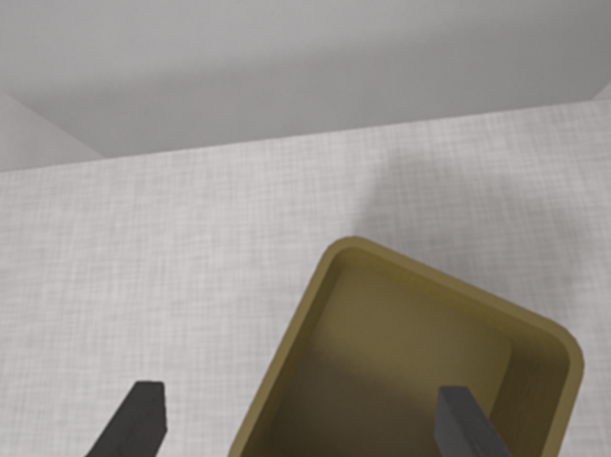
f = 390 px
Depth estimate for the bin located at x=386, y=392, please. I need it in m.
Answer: 0.254 metres or so.
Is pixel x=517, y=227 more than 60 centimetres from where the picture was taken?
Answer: no
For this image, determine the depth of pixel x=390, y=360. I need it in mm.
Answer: Close to 257 millimetres.
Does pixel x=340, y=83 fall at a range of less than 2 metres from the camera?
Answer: yes
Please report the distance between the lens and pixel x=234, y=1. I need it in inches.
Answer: I'd say 20.4 inches.
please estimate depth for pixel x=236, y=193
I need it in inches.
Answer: 11.9 inches from the camera.
